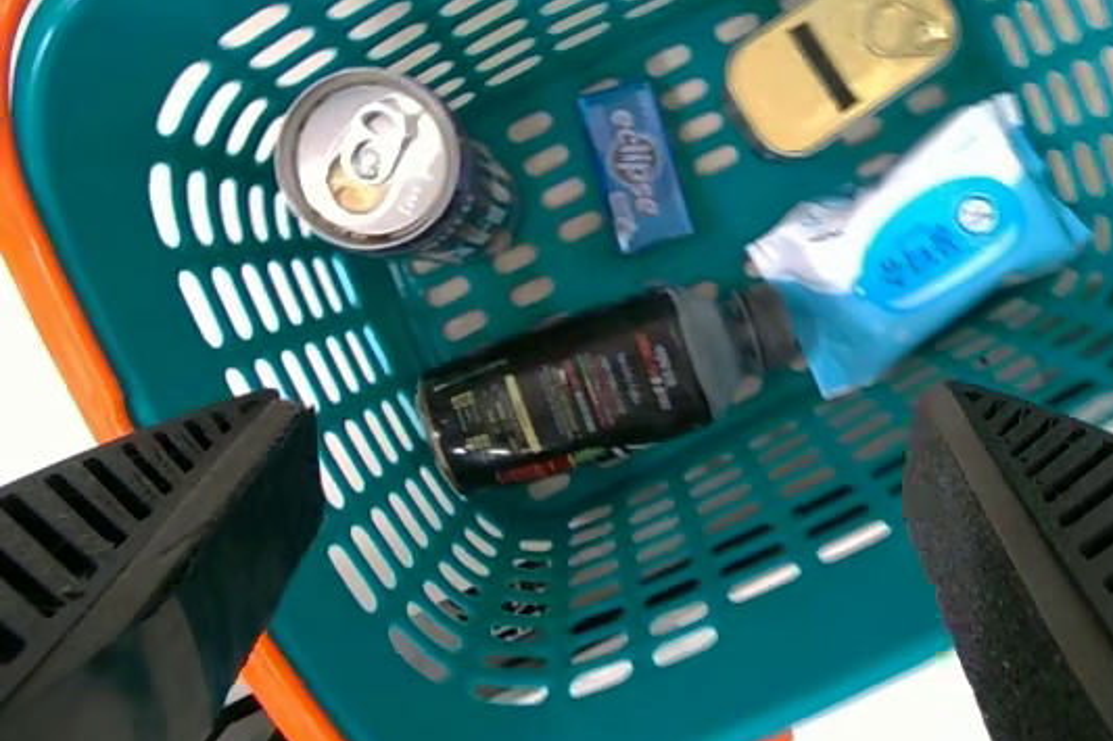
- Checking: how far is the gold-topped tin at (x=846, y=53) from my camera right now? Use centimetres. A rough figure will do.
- roughly 35 centimetres
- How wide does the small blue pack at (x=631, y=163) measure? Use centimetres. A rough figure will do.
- roughly 4 centimetres
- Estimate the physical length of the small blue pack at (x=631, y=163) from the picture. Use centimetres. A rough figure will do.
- roughly 7 centimetres
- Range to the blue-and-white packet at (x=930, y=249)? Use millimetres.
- roughly 353 millimetres
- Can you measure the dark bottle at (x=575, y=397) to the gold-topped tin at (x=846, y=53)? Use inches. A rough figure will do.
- roughly 7 inches
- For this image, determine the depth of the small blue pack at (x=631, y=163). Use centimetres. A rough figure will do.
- roughly 37 centimetres
